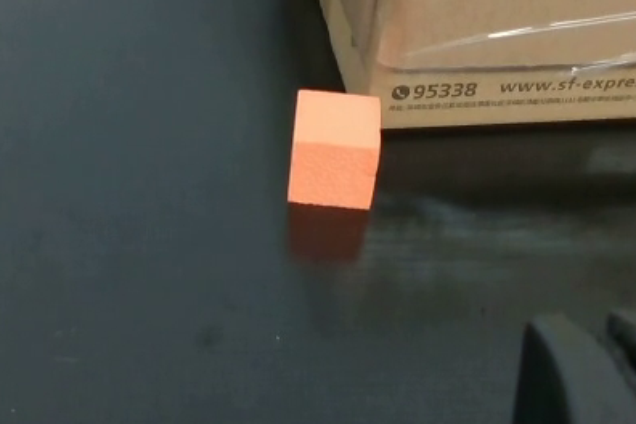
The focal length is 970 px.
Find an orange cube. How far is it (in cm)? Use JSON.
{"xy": [334, 150], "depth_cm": 41.0}
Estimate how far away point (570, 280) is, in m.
0.398
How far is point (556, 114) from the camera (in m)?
0.467
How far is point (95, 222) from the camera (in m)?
0.419
